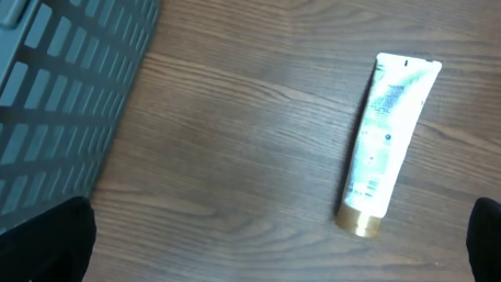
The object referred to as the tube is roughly 215 millimeters long.
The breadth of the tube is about 56 millimeters.
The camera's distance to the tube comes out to 424 millimeters.
